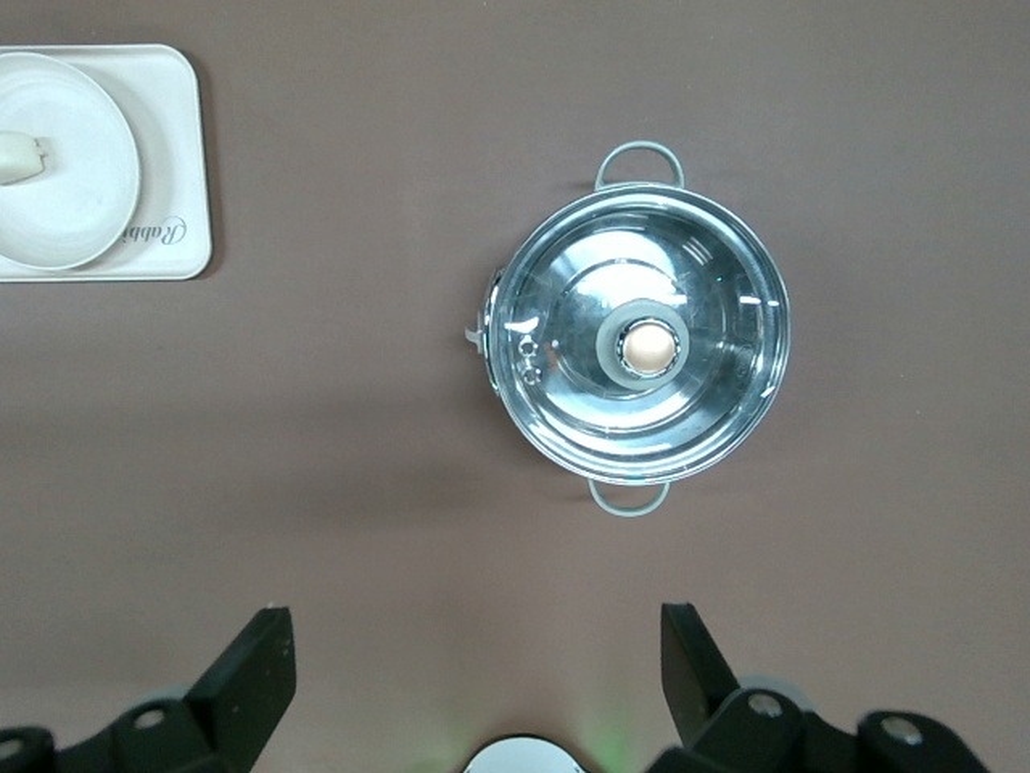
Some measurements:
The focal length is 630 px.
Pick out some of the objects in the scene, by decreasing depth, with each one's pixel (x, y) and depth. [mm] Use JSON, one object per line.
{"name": "white plastic tray", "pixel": [168, 237], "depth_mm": 624}
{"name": "white round object", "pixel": [86, 195], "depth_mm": 618}
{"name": "silver metal pot", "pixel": [639, 334], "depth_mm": 449}
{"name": "small white object", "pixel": [649, 348], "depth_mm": 448}

